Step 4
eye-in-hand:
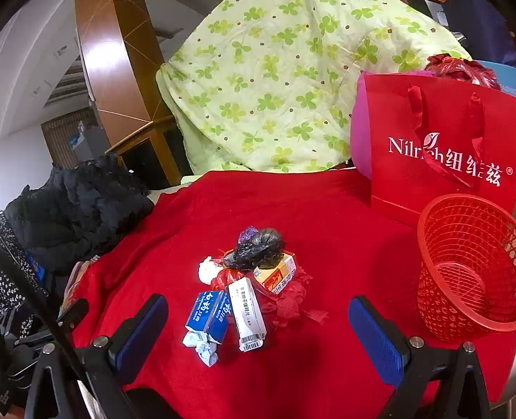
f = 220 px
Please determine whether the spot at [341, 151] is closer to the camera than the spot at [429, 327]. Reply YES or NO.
NO

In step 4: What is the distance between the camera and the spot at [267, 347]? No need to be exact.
roughly 0.29m

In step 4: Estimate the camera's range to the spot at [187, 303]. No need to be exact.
roughly 0.43m

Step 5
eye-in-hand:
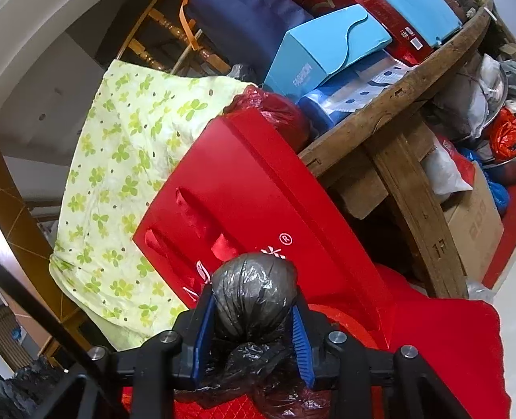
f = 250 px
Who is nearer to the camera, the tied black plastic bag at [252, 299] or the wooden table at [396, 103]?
the tied black plastic bag

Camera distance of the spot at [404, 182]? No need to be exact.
roughly 0.39m

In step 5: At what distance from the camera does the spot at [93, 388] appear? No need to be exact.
roughly 0.04m

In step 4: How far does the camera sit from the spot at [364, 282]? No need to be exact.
roughly 0.34m

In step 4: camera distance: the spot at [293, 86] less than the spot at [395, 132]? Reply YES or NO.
NO

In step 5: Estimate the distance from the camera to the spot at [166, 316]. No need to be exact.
roughly 0.94m

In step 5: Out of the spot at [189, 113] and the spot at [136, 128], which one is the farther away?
the spot at [136, 128]

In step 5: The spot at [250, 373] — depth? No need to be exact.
roughly 0.09m

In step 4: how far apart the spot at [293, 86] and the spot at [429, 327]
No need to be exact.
roughly 1.09m

